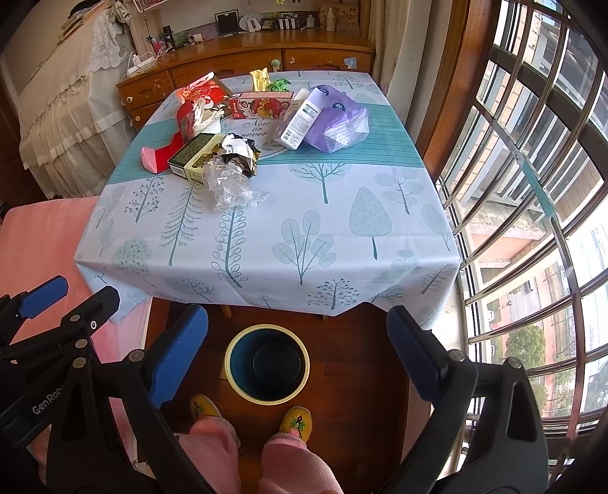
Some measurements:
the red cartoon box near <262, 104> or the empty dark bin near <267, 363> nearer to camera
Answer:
the red cartoon box
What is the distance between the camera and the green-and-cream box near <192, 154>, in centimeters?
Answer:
36 cm
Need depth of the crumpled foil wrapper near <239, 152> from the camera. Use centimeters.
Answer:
31 cm
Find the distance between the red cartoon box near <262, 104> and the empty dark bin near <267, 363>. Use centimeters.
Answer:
83 cm
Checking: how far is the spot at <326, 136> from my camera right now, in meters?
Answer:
0.33 m
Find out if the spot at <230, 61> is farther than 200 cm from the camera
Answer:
nope
